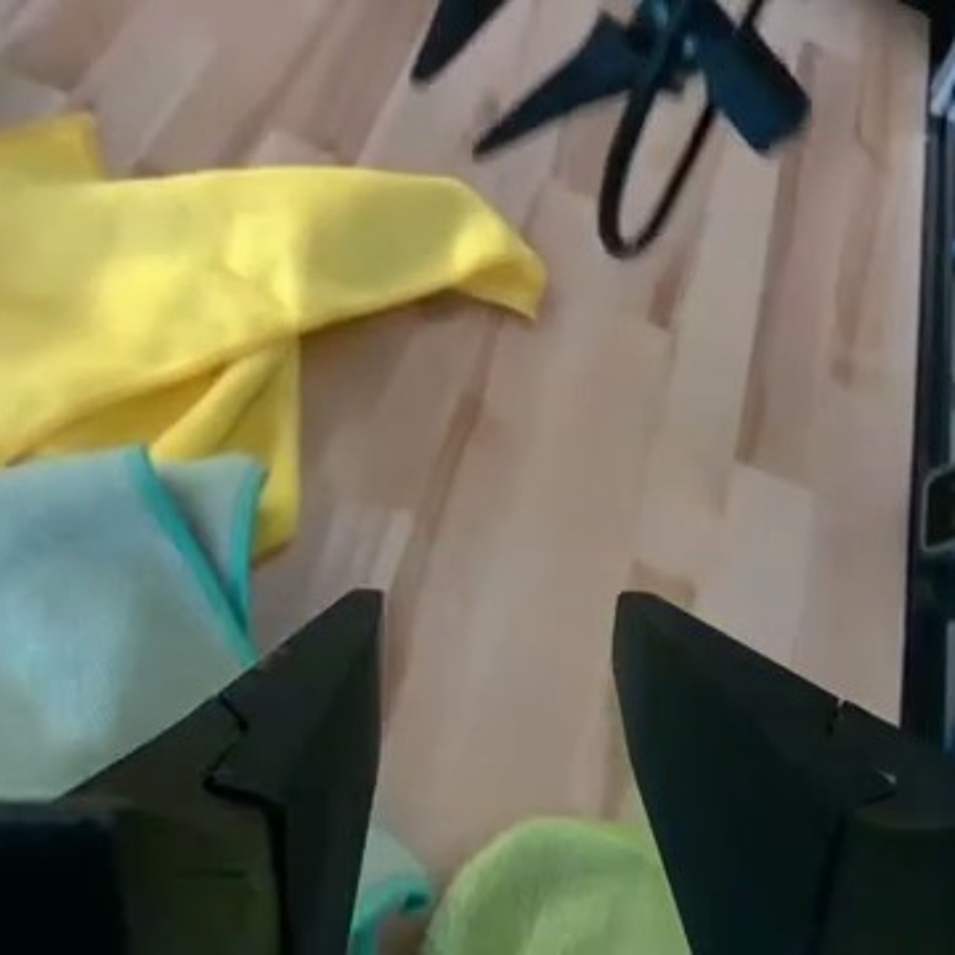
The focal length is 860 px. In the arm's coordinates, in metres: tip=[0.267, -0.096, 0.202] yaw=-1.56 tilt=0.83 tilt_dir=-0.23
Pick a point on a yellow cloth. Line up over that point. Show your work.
Yellow cloth: pixel (14, 309)
Spot straight below the gripper: (314, 806)
Offset right in the image ≈ -0.129 m
Offset up in the image ≈ 0.176 m
Image right, in the arm's axes = (cos(yaw), sin(yaw)) = (cos(-1.56), sin(-1.56)) = (0.011, -1.000)
Image up, in the arm's axes = (-sin(yaw), cos(yaw)) = (1.000, 0.011)
Move = offset right × image right + offset up × image up = -0.129 × (0.011, -1.000) + 0.176 × (1.000, 0.011) = (0.175, 0.131) m
Goal = tip + move = (0.267, -0.096) + (0.175, 0.131) = (0.442, 0.035) m
Length of the move = √(0.175² + 0.131²) = 0.219 m
Lined up before moving (within 0.02 m)? 0.219 ≥ 0.02, so no
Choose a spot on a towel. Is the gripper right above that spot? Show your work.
Towel: pixel (38, 632)
Spot straight below the gripper: (314, 806)
Offset right in the image ≈ -0.094 m
Offset up in the image ≈ 0.047 m
Image right, in the arm's axes = (cos(yaw), sin(yaw)) = (cos(-1.56), sin(-1.56)) = (0.011, -1.000)
Image up, in the arm's axes = (-sin(yaw), cos(yaw)) = (1.000, 0.011)
Move = offset right × image right + offset up × image up = -0.094 × (0.011, -1.000) + 0.047 × (1.000, 0.011) = (0.046, 0.095) m
Goal = tip + move = (0.267, -0.096) + (0.046, 0.095) = (0.313, -0.001) m
Length of the move = √(0.046² + 0.095²) = 0.106 m
Lined up (within 0.02 m)? 0.106 ≥ 0.02, so no
